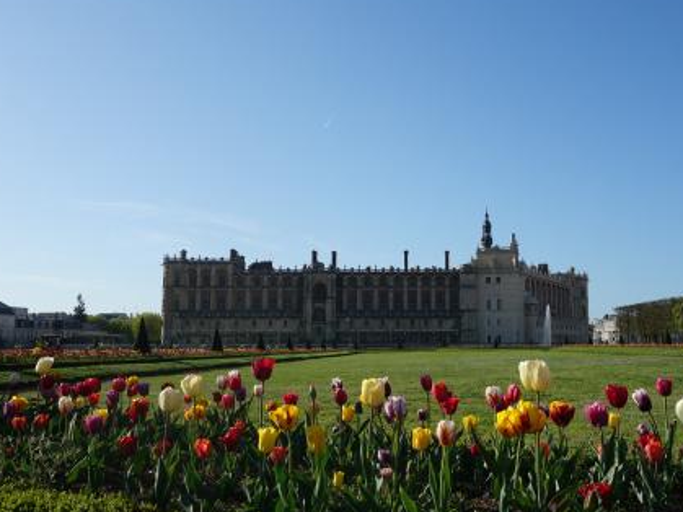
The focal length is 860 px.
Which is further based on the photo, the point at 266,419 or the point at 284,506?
the point at 266,419

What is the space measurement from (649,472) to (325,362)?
19176 millimetres

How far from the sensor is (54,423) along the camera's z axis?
617cm

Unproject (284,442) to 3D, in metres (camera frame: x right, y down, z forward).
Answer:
(-0.32, 1.06, 4.99)

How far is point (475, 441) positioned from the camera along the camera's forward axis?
4.43m

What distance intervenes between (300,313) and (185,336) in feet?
29.7

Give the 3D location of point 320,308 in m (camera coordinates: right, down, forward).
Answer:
(-1.64, 4.23, 69.64)

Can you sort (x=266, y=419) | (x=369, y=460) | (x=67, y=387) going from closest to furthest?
(x=369, y=460)
(x=67, y=387)
(x=266, y=419)

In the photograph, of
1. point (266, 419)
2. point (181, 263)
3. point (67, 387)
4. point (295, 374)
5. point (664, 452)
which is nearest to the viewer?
point (664, 452)

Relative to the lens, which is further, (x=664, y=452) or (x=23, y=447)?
(x=23, y=447)

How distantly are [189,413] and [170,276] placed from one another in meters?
62.4

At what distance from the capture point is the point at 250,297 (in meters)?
69.2

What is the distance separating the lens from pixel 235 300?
68.2m

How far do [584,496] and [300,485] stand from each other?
1.41m

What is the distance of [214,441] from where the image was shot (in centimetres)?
541

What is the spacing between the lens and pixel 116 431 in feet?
18.9

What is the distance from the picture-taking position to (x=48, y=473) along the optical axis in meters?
5.21

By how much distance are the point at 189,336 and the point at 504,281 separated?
80.1 feet

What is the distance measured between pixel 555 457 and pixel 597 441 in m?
1.34

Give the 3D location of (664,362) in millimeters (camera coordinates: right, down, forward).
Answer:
(6074, 2025, 15811)

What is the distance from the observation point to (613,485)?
4055 mm

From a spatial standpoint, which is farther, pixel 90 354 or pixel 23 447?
pixel 90 354

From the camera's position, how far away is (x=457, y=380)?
12.8 m
